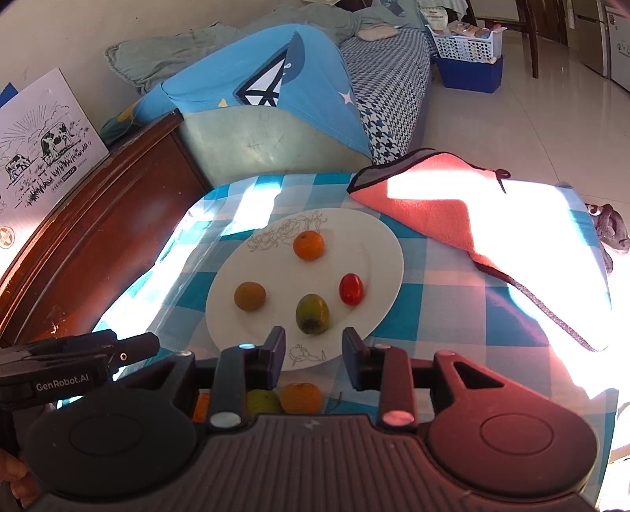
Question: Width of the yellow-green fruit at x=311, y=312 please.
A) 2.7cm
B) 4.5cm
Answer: A)

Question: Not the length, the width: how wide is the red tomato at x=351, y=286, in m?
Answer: 0.021m

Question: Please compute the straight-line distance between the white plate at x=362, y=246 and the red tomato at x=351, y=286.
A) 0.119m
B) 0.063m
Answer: B)

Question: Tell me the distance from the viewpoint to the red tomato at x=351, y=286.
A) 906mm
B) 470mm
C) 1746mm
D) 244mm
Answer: D)

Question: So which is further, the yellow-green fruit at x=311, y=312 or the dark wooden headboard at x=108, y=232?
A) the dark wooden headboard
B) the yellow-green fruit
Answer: A)

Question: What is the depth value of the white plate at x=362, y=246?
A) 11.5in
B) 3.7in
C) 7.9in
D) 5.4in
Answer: A)

